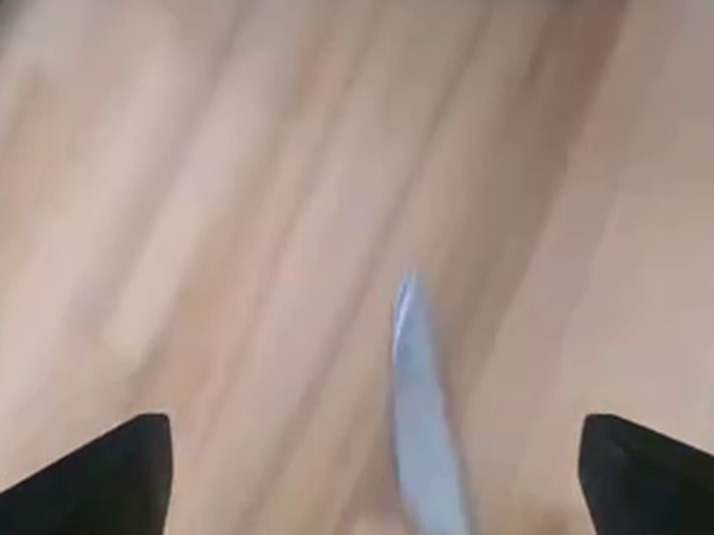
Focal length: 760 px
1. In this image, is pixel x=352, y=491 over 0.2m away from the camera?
yes
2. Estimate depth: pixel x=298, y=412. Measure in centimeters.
~26cm
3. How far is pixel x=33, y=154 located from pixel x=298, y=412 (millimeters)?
~167mm
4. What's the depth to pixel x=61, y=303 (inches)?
~12in
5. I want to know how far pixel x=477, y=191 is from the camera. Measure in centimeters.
~27cm
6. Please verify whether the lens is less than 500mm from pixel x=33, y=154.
yes
